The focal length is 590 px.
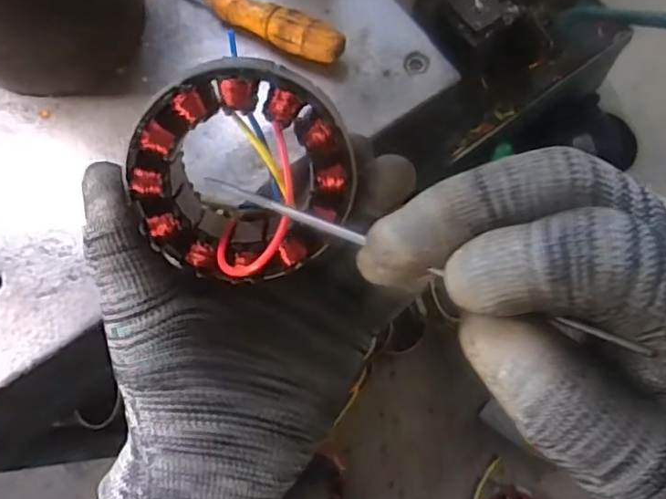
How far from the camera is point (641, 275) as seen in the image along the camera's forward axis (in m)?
0.129

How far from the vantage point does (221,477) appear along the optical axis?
0.798 ft

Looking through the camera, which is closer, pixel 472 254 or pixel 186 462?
pixel 472 254

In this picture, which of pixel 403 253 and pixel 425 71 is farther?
pixel 425 71

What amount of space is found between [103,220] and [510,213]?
15.5 cm

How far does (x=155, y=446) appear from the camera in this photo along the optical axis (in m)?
0.239

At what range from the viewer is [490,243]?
0.148 m

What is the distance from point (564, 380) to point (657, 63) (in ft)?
2.794

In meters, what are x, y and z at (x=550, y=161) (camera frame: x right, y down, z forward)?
(0.059, -0.024, 0.152)

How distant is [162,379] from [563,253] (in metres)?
0.159

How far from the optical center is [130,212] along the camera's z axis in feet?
0.764

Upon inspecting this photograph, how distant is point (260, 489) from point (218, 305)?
0.242ft

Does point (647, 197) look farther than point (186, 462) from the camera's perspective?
No

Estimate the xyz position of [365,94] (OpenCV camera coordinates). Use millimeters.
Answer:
(25, -115, 421)

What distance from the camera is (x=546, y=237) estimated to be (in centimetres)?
13.8

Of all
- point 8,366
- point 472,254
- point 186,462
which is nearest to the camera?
point 472,254

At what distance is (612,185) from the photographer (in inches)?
5.88

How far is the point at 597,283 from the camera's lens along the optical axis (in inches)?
5.17

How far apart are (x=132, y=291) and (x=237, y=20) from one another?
26.1 cm

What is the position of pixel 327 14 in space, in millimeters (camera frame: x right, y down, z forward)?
(-4, -185, 441)

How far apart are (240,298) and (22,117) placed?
0.281 m

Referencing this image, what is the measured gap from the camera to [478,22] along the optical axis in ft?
1.694

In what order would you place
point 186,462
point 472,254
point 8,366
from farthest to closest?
point 8,366 > point 186,462 > point 472,254
